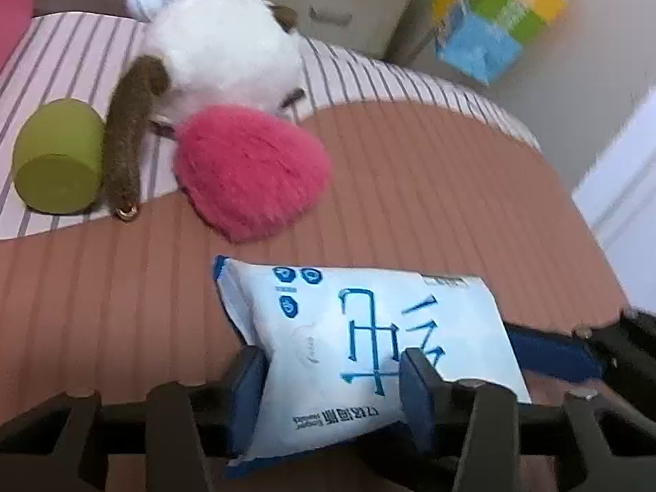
Query: Of the pink pom near (x=249, y=170) and the striped sheet near (x=70, y=55), which lies nearer to the camera? Answer in a sentence.
Result: Comparing the pink pom near (x=249, y=170) with the striped sheet near (x=70, y=55), the nearer to the camera is the pink pom.
Query: Checking: how far is the brown ribbed bedspread near (x=112, y=306) from my camera right now (cm)? Answer in a sentence.
Result: The brown ribbed bedspread near (x=112, y=306) appears at a camera distance of 16.7 cm.
Query: For my lab report, what is the width of the pink pom near (x=249, y=170) (cm)? Answer in a sentence.
Result: The pink pom near (x=249, y=170) measures 5.6 cm across.
Query: camera to the white plush near (x=222, y=45) distance pls
Measure in cm. Answer in a sentence.
Result: Along the camera's viewing axis, the white plush near (x=222, y=45) is 19.9 cm out.
